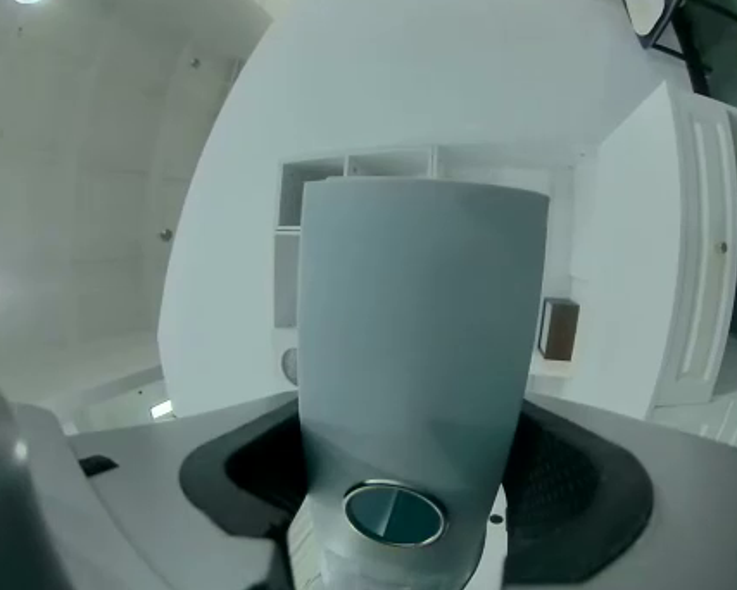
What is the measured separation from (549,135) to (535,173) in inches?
9.44

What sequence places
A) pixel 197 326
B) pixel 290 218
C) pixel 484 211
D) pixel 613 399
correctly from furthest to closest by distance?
pixel 197 326 → pixel 290 218 → pixel 613 399 → pixel 484 211

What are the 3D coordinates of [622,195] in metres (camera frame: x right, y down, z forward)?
(0.571, -0.214, 0.401)

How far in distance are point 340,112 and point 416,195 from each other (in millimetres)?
1196

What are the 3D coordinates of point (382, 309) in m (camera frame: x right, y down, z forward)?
(0.004, 0.004, 0.075)

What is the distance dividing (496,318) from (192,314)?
89.09 inches

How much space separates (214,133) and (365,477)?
7.090 feet

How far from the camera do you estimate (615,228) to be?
0.440 m

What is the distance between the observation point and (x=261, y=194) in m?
1.317

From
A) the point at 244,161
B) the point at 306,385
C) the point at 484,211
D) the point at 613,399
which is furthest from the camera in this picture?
the point at 244,161

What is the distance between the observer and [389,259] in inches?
2.84

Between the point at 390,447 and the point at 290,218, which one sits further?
the point at 290,218

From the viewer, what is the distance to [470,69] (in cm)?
59.1

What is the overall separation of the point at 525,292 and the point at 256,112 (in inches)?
69.65

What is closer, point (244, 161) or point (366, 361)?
point (366, 361)

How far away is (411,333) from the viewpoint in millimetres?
74

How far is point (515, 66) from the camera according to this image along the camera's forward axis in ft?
1.669

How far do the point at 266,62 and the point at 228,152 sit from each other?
61.9cm

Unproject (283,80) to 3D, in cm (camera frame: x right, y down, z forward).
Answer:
(-50.8, -116.7, 115.4)

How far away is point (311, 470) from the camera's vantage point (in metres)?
0.094

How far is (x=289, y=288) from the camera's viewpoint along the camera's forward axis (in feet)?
3.762

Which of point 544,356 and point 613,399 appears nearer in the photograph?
point 613,399

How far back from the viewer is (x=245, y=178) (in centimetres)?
137.5
